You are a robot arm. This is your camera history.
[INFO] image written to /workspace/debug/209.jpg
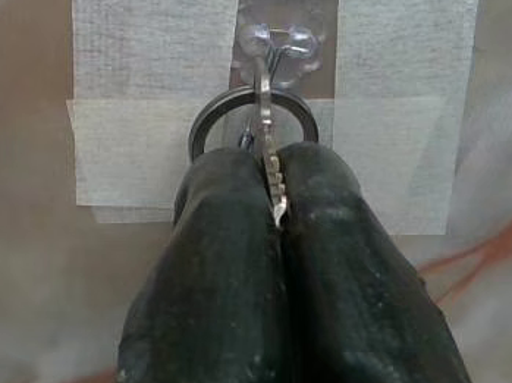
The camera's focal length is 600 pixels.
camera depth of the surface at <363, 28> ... 5.1 inches
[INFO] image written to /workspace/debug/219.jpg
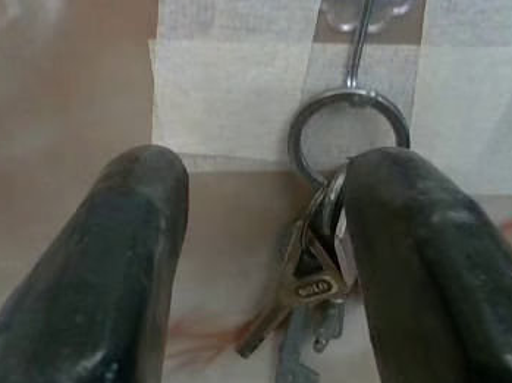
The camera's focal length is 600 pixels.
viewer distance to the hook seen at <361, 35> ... 5.1 inches
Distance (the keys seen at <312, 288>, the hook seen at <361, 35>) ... 2.6 inches
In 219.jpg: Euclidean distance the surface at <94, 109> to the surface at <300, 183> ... 2.1 inches
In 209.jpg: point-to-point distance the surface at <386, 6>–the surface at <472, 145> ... 1.9 inches
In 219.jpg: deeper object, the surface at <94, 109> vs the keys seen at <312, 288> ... the keys seen at <312, 288>
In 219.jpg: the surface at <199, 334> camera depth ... 6.9 inches
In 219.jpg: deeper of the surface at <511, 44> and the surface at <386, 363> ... the surface at <511, 44>
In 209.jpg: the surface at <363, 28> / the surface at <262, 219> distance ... 2.8 inches
